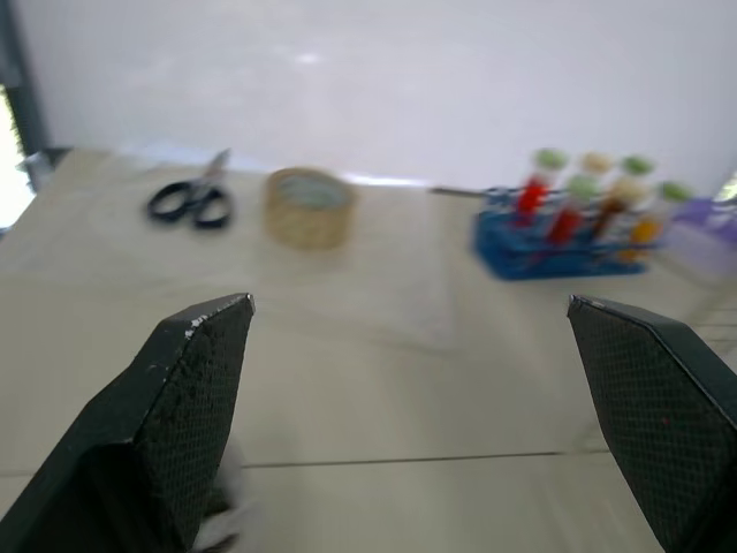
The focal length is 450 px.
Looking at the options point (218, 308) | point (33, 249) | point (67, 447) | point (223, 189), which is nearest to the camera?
point (67, 447)

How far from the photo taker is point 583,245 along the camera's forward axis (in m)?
0.518

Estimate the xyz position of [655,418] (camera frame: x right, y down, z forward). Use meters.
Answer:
(0.045, 0.022, 0.070)

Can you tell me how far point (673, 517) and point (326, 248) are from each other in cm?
42.3

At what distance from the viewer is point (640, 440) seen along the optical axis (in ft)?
0.244

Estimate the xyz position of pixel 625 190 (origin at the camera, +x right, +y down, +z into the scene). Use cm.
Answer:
(29.7, -9.9, 52.2)

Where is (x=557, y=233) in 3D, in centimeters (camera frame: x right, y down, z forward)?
(20.9, -4.8, 50.3)

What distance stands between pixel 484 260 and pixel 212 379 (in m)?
0.480

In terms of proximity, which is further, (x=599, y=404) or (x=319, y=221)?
(x=319, y=221)

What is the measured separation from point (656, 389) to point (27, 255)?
45.8 cm

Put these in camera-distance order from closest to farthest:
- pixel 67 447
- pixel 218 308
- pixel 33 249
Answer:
pixel 67 447 < pixel 218 308 < pixel 33 249

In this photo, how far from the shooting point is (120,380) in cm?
6.3

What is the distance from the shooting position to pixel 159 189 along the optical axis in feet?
1.666

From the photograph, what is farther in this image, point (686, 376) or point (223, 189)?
point (223, 189)

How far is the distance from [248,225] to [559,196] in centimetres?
35.4

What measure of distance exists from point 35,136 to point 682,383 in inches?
31.82

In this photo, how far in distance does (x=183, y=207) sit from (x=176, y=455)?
17.96 inches

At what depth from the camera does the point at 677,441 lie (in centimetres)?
6.5

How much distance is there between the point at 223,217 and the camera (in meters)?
0.481

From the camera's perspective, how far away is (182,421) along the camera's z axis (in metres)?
0.065

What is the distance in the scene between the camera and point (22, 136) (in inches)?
24.97

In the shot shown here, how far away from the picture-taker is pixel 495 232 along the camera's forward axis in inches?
19.97

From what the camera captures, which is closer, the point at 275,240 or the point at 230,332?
the point at 230,332
